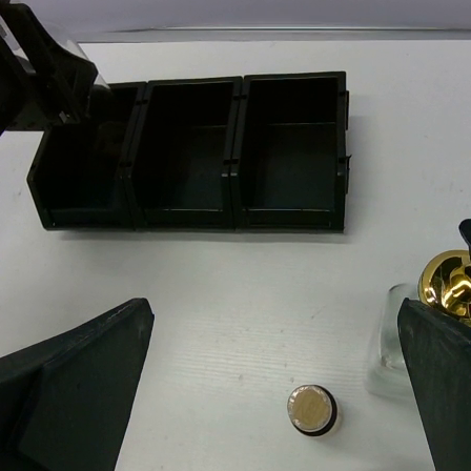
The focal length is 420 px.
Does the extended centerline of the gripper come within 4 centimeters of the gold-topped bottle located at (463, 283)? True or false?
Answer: False
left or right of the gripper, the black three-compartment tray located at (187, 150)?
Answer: Should be left.
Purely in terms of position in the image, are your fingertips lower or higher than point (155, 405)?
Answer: The fingertips are higher in the image.
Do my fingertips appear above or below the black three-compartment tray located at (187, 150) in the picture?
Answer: In the picture, the fingertips are below the black three-compartment tray located at (187, 150).
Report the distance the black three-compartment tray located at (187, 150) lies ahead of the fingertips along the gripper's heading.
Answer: 37.9 centimeters forward.
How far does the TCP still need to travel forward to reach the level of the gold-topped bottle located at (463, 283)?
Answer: I'd say 1.4 centimeters.
